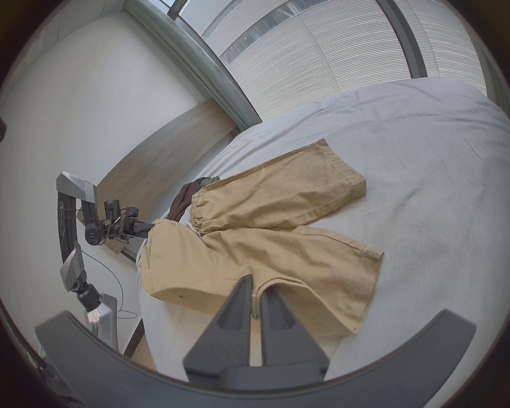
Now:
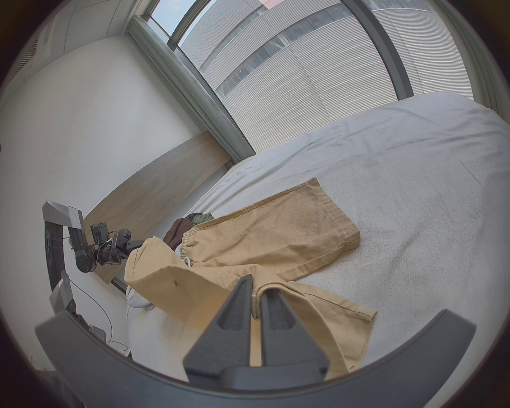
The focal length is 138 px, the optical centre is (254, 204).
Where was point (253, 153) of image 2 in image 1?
[260, 121]
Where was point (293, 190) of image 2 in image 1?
[301, 150]
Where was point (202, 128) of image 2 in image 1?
[207, 96]
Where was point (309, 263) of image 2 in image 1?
[318, 208]
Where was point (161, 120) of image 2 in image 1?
[164, 90]
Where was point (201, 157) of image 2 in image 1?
[206, 125]
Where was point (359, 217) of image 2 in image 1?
[365, 172]
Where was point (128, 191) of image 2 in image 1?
[134, 161]
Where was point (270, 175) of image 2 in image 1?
[278, 139]
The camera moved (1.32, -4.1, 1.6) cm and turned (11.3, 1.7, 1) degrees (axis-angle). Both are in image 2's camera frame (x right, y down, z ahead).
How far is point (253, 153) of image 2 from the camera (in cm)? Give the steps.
Same point in image 1: (260, 121)
Lens distortion: too large to triangulate
Estimated depth ~ 131.0 cm
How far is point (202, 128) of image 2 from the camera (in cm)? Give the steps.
Same point in image 1: (207, 96)
Lens distortion: too large to triangulate
Estimated depth ~ 126.9 cm
